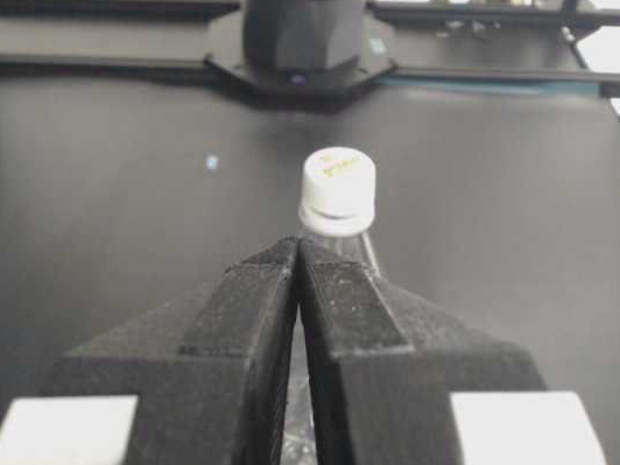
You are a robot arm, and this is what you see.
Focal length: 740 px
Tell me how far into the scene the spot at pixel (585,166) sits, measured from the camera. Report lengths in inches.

about 22.9 inches

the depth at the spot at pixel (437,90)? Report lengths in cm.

about 69.0 centimetres

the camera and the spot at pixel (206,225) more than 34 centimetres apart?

yes

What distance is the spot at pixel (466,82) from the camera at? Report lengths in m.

about 0.691 metres

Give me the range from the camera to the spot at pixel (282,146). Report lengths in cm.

about 59.4 centimetres

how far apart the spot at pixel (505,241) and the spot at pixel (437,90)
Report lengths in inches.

about 9.4 inches

